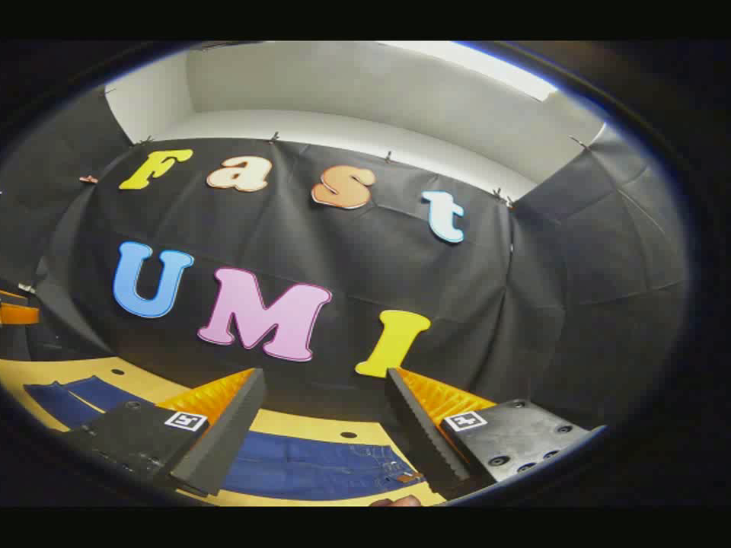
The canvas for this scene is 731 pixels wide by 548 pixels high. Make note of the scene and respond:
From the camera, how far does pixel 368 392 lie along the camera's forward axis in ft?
2.363

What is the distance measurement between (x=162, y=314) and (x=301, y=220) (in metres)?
0.591

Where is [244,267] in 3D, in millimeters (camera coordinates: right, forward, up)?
(-378, 699, 25)

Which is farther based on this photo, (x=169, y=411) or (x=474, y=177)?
(x=474, y=177)

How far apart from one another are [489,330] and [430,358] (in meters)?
0.269

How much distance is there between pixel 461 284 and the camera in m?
0.841

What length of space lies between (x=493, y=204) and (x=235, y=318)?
3.977 feet

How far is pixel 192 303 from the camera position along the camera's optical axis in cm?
62.2

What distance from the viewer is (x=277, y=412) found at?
2.058ft

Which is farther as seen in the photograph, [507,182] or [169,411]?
[507,182]

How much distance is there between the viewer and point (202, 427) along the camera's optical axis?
0.050 m

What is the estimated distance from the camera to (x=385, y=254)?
2.651 feet

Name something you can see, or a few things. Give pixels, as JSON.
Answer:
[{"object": "legs", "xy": [62, 403]}, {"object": "waistband", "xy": [396, 472]}]

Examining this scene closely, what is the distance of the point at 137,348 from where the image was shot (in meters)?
0.494

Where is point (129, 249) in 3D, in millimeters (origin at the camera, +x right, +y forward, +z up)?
(-741, 494, 100)

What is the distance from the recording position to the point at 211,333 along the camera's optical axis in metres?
0.611

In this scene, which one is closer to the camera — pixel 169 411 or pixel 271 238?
pixel 169 411

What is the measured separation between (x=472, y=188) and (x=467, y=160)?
524 mm
